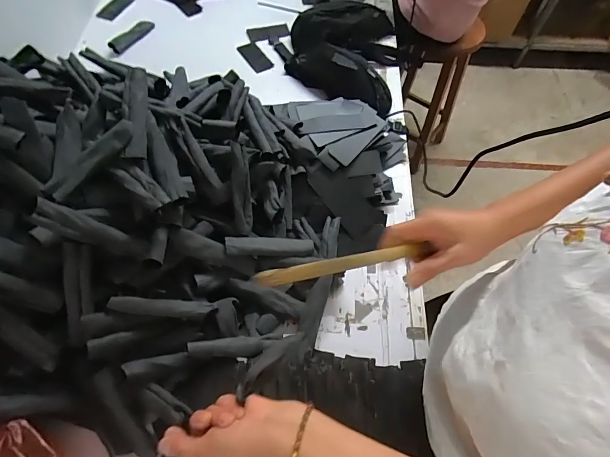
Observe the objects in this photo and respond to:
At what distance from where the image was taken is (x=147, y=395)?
0.53 meters

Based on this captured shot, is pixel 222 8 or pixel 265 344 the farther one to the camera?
pixel 222 8

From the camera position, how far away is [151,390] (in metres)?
0.53

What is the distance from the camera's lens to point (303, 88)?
92.4 centimetres

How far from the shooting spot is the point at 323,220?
2.355ft

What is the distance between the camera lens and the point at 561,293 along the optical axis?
0.23 m

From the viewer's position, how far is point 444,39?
1.25 meters

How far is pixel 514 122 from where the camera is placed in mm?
1969

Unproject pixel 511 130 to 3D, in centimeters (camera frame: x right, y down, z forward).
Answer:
(110.9, -52.8, 193.2)

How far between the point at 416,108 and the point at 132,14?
1314mm

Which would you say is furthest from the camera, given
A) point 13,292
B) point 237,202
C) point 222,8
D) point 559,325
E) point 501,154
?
point 501,154

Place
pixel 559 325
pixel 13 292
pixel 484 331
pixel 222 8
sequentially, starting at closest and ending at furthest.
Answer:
1. pixel 559 325
2. pixel 484 331
3. pixel 13 292
4. pixel 222 8

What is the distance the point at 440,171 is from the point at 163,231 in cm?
155.1

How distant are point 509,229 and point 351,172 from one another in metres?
0.38

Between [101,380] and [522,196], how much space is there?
61.0 centimetres

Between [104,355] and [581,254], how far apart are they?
561mm

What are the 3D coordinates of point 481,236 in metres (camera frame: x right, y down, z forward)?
(0.188, 0.009, 0.382)

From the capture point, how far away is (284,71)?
94.0 centimetres

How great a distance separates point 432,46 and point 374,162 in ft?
2.59

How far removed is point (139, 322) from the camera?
21.15 inches

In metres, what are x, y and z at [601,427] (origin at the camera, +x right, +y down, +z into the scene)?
(0.152, 0.102, 0.182)

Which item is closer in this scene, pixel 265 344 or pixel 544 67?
pixel 265 344

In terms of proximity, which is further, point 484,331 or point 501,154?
point 501,154
